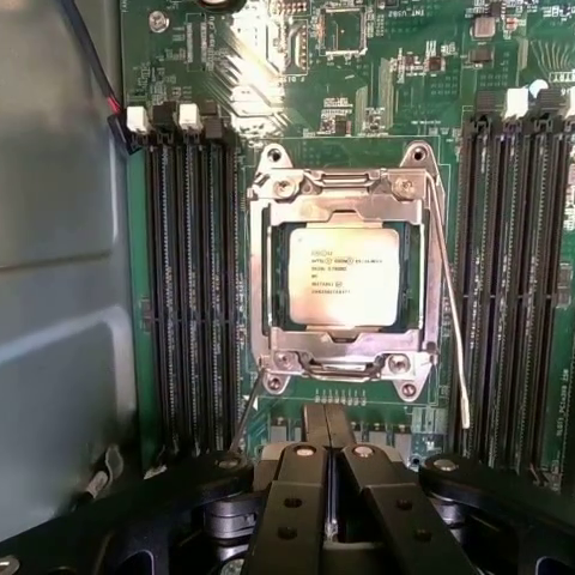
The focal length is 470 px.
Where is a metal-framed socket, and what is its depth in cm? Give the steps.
Position in the image: (342, 192)
Edges: (349, 170), (353, 381)
Size in pixels = sqrt((353 - 349)^2 + (381 - 170)^2) = 211 px
Physical size ≈ 8.4 cm
Distance = focal length * physical size / size in pixels = 470 * 8.4 / 211 = 18.7 cm
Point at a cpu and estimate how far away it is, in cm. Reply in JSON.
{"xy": [344, 274], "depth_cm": 18.6}
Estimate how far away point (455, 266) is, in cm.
18.5
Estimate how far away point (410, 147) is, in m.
0.182
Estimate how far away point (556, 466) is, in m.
0.193
